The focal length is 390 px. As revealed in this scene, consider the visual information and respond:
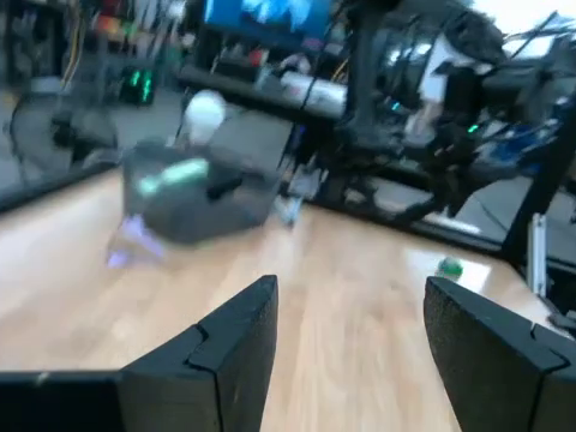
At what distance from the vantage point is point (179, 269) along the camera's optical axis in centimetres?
43.4

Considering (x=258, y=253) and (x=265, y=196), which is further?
(x=265, y=196)

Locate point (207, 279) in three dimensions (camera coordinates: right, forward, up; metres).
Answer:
(-0.088, 0.429, -0.069)

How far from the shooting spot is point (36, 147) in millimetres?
2496

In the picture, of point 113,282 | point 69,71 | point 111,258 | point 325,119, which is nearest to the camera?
point 113,282

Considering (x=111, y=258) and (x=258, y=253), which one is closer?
(x=111, y=258)

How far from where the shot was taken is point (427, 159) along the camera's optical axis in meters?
0.546

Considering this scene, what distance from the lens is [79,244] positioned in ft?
1.416

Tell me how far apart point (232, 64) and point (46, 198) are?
679mm

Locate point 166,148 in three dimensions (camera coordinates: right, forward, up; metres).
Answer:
(-0.171, 0.562, 0.096)

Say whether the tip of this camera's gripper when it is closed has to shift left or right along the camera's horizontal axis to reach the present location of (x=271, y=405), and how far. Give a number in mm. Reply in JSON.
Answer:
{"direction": "left", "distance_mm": 29}

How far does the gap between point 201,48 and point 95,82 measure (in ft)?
11.950

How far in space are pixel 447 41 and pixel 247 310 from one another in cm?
54.3

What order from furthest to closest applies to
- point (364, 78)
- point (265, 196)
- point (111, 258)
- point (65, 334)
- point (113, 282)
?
point (364, 78), point (265, 196), point (111, 258), point (113, 282), point (65, 334)

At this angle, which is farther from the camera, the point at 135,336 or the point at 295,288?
the point at 295,288

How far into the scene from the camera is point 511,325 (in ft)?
0.232

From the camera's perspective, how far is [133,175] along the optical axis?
484 mm

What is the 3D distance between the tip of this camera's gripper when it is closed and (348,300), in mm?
362

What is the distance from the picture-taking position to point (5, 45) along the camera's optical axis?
3.881m

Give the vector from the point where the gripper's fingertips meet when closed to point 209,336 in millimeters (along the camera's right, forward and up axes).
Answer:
(-31, -38, -1)

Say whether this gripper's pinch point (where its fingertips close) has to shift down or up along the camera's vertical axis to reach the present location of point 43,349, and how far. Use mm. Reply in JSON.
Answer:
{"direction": "down", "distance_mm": 78}

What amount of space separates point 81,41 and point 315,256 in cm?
430.1

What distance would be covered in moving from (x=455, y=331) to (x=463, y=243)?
0.698 meters

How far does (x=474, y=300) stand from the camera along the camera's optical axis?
0.084 meters

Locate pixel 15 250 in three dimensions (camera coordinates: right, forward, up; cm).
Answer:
(-26.8, 39.6, -3.4)

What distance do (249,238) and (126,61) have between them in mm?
4343

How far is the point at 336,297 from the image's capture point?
0.457 m
